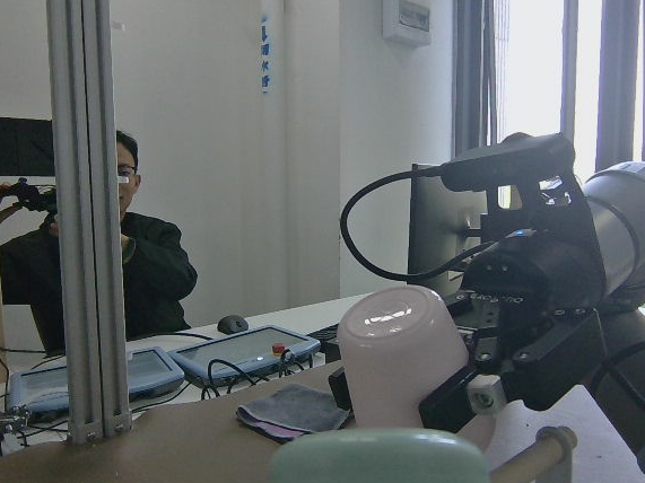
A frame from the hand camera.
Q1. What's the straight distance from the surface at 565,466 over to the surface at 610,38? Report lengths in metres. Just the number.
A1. 2.93

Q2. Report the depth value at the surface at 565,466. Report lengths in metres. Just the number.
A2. 0.27

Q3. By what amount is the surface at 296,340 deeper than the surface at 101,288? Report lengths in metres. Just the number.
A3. 0.65

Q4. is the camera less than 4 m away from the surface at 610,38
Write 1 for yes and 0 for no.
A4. 1

